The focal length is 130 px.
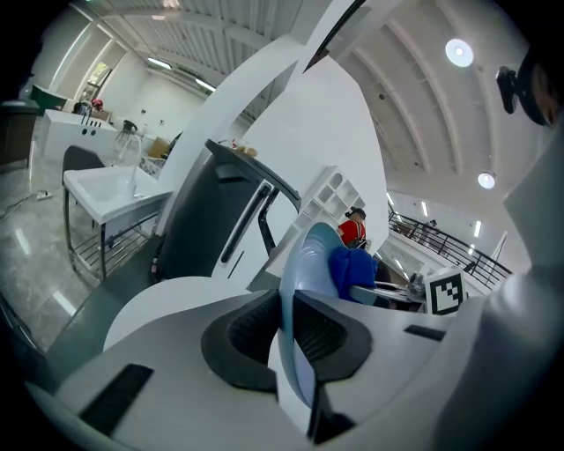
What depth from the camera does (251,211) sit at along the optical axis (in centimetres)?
72.3

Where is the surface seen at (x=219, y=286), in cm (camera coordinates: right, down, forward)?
(-19.7, 19.2, 37.3)

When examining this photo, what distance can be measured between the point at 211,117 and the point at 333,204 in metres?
2.123

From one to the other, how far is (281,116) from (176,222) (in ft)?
6.580

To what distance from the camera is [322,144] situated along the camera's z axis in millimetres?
1928

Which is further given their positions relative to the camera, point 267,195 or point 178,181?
point 178,181

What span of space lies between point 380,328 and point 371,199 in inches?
124.26

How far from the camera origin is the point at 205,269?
747mm

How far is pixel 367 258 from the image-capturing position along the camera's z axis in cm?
21.8

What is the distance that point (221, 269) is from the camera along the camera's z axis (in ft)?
2.563

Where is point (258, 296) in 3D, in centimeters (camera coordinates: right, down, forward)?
(-1.8, 5.4, 9.3)

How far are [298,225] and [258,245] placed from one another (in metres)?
1.388

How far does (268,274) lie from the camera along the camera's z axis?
1.876 m

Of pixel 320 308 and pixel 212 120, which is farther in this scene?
pixel 212 120

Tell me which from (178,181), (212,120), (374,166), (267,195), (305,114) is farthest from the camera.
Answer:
(374,166)

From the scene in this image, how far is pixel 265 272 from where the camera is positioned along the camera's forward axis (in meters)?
1.867

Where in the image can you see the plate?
[313,260]

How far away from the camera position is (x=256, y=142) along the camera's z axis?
1.737 meters
